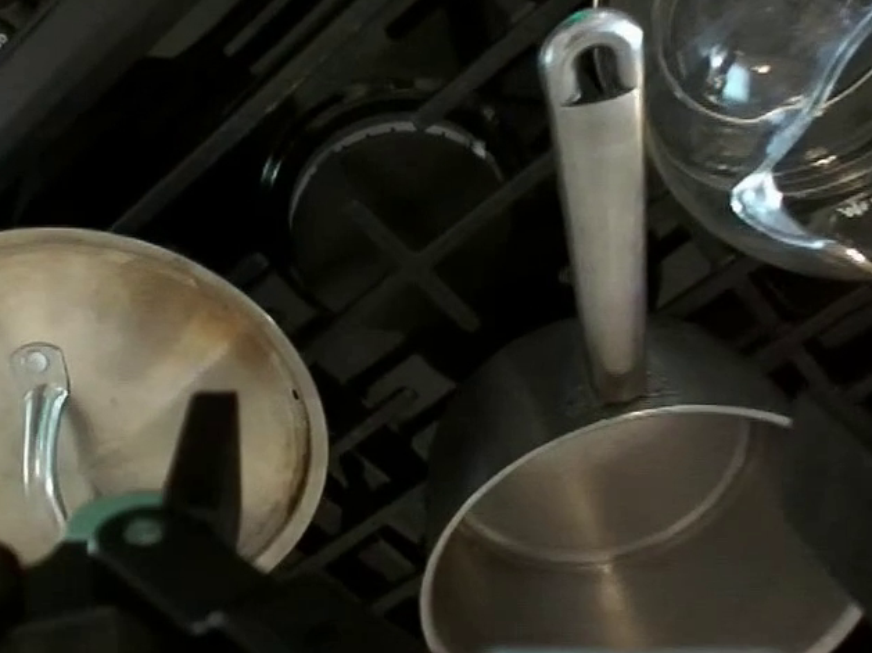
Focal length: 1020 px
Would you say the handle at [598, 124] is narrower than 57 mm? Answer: yep
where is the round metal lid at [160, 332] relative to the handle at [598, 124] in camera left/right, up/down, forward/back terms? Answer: left: 141 mm, down: 63 mm and forward: 77 mm
